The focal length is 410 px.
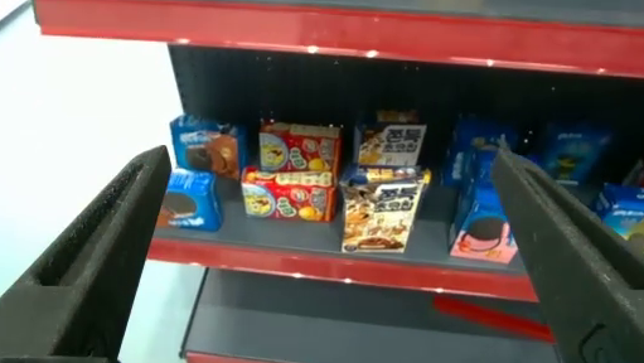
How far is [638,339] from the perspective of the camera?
2.88 inches

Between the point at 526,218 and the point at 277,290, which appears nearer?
the point at 526,218

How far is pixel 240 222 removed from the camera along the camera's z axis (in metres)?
0.669

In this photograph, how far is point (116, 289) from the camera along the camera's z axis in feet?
0.286

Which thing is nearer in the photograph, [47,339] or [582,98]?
[47,339]

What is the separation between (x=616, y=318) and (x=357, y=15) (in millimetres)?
322

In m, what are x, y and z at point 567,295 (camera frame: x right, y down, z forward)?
(0.053, 0.025, 0.093)

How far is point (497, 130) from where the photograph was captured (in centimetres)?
66.9

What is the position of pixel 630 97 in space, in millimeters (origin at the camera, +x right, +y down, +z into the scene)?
(494, -134, 696)

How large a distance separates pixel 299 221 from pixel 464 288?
0.897 feet

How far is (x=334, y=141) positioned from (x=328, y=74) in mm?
117

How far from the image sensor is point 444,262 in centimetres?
63.8

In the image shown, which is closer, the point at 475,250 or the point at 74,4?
the point at 74,4

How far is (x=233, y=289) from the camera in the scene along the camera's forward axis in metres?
0.985

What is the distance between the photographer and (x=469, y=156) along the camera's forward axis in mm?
696

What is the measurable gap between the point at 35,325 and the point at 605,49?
422 millimetres

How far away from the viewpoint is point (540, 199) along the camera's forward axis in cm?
10.5

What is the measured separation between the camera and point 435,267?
63.5 cm

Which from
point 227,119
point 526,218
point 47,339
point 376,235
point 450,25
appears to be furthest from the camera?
point 227,119

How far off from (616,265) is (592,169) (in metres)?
0.790

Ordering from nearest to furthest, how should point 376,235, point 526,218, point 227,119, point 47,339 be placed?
point 47,339, point 526,218, point 376,235, point 227,119

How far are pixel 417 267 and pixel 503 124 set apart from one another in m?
0.265

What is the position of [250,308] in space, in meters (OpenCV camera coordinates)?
(-0.168, 0.294, 0.956)
